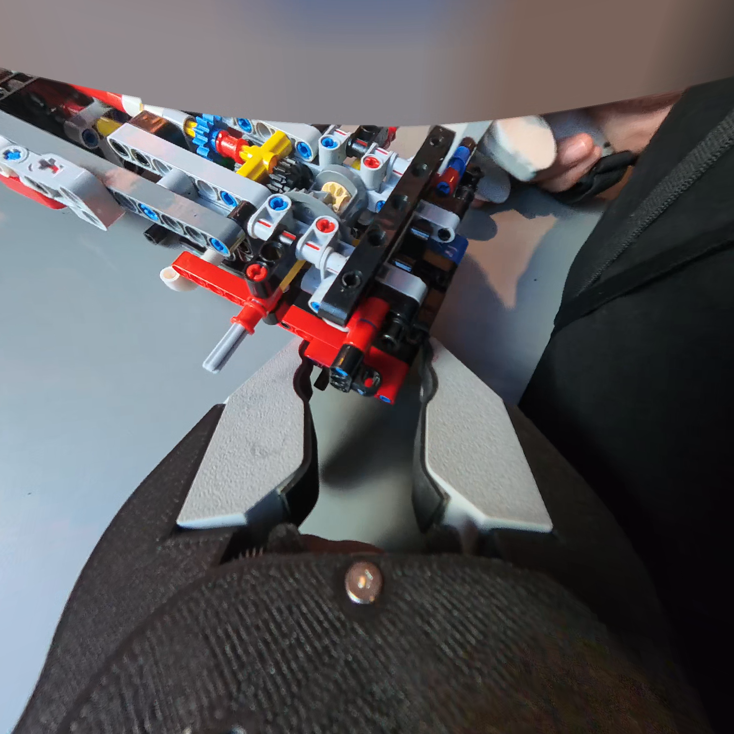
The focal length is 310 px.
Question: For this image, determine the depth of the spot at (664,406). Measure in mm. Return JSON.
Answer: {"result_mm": 109}

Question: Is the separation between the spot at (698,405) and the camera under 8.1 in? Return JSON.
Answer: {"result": true}

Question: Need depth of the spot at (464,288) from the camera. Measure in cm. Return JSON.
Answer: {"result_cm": 19.0}

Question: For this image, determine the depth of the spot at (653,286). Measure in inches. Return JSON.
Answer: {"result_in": 4.9}

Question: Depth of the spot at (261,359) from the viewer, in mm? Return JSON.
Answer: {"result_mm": 151}

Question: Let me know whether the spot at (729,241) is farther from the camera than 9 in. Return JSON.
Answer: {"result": false}

